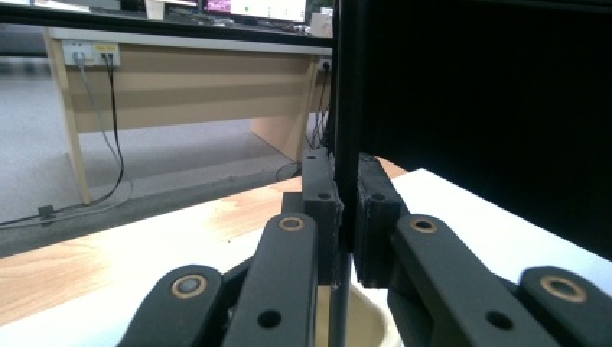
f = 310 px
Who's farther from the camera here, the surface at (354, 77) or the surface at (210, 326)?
the surface at (354, 77)
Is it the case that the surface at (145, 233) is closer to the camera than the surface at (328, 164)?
nope
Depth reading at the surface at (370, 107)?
145.3 cm
